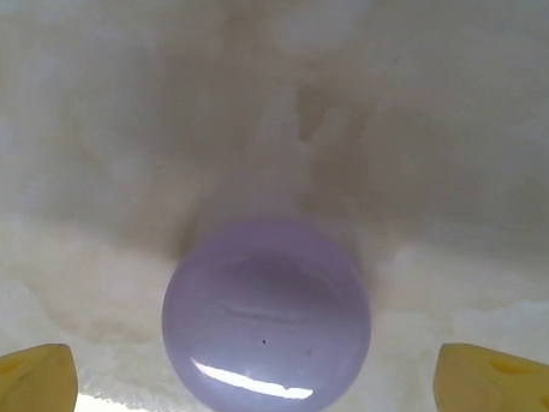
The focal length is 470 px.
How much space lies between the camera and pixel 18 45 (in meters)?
0.115

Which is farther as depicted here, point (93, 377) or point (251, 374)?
point (93, 377)

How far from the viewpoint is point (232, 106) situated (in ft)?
0.384

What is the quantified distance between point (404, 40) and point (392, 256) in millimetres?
54

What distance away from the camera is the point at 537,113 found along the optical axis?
4.61 inches

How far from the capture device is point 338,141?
11.8 centimetres

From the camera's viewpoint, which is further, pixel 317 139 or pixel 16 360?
pixel 317 139

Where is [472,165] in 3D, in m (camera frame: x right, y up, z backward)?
(0.049, 0.010, -0.119)

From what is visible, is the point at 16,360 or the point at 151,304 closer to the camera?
the point at 16,360

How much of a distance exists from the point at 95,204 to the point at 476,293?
101 millimetres

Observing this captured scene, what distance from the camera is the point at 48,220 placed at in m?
0.122

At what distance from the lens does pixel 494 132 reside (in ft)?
0.387

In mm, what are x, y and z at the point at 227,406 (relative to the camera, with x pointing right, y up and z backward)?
(-11, -47, -112)

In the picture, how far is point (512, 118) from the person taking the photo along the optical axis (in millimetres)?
117

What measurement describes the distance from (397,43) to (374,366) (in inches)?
3.28

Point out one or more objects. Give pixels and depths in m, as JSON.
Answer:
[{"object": "lilac case", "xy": [267, 318], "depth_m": 0.105}]

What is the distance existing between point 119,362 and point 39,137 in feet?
0.210

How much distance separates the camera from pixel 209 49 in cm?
11.5
